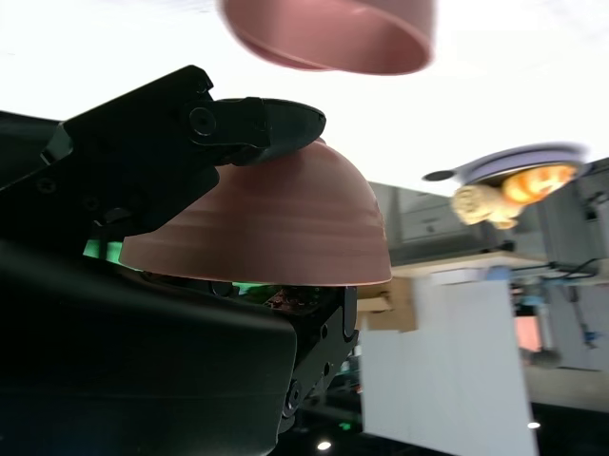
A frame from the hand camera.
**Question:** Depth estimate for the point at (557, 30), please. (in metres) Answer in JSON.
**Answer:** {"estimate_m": 0.327}

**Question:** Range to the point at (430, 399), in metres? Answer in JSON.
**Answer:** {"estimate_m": 2.047}

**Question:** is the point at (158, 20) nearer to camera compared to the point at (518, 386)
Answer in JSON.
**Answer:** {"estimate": true}

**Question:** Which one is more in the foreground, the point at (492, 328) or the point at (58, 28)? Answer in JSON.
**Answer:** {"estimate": "point at (58, 28)"}

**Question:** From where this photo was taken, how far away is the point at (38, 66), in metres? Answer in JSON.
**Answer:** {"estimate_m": 0.328}

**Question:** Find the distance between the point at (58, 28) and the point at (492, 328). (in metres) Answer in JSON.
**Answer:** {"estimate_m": 2.034}

